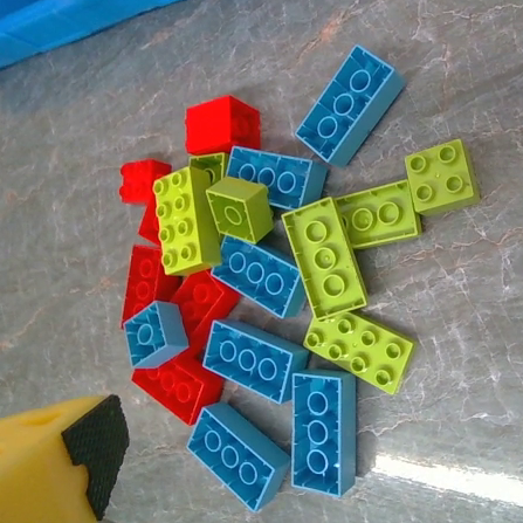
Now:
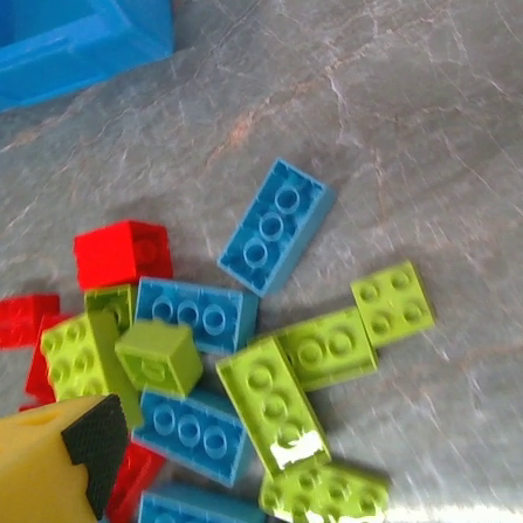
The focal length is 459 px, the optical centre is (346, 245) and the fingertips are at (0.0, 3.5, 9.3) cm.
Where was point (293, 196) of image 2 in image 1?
[365, 79]
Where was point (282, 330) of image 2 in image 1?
[342, 196]
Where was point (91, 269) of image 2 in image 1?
[196, 136]
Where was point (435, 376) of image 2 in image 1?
[472, 251]
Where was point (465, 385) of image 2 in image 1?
[498, 262]
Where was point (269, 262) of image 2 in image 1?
[337, 136]
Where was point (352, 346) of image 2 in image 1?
[400, 216]
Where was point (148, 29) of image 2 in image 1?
out of view
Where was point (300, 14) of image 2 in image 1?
out of view
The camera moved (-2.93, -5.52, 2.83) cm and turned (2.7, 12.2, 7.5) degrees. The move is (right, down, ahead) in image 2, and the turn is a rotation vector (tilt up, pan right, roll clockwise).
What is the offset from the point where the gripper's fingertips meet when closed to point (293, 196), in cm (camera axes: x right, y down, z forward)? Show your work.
Same point in image 1: (365, 79)
Lens distortion: small
With the camera's turn undone = (365, 79) rotated by (-2.7, -12.2, -7.5) degrees = (247, 106)
Disparity in y = 106 - 196 = -90 px
Pixels from centre = 106 - 245 = -139 px
Depth = (focal length * move down - pixels from centre * move ahead) / disparity = (459 * (-5.52) - (-139) * 2.83) / (-90) = (-2533.68 - (-393.37)) / (-90) = -2140.31 / (-90) = 23.8 cm
Right of the camera = (x - centre x) * depth / focal length = (293 - 346) * 23.8 / 459 = -2.7 cm
Down from the camera = (y - centre y) * depth / focal length = (196 - 245) * 23.8 / 459 = -2.5 cm
Offset = (right, down, depth) - fingertips = (-2.7, -2.5, 23.8) - (0.0, 3.5, 9.3) = (-2.7, -6.0, 14.5) cm
Between the fingers? no
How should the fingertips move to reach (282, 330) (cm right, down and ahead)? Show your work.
Same point in image 1: (342, 196)
Lens distortion: small
With the camera's turn undone = (342, 196) rotated by (-2.7, -12.2, -7.5) degrees = (238, 224)
Disparity in y = 224 - 330 = -106 px
Pixels from centre = 224 - 245 = -21 px
Depth = (focal length * move down - pixels from centre * move ahead) / disparity = (459 * (-5.52) - (-21) * 2.83) / (-106) = (-2533.68 - (-59.43)) / (-106) = -2474.25 / (-106) = 23.3 cm
Right of the camera = (x - centre x) * depth / focal length = (282 - 346) * 23.3 / 459 = -3.2 cm
Down from the camera = (y - centre y) * depth / focal length = (330 - 245) * 23.3 / 459 = 4.3 cm
Offset = (right, down, depth) - fingertips = (-3.2, 4.3, 23.3) - (0.0, 3.5, 9.3) = (-3.2, 0.8, 14.0) cm
Between the fingers? no
